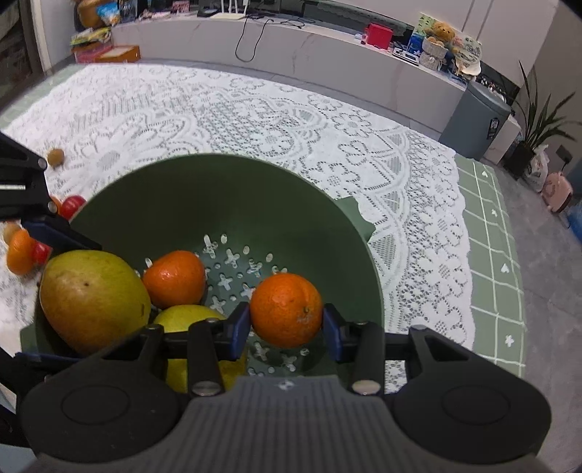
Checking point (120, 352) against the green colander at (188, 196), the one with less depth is point (120, 352).
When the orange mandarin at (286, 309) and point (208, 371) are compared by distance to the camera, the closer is point (208, 371).
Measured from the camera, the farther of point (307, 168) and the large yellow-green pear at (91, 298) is point (307, 168).
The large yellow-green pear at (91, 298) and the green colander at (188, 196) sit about 11.1 cm from each other.
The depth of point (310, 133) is 34.6 cm.
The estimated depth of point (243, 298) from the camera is 21.2 cm.
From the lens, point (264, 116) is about 35.7 cm away.
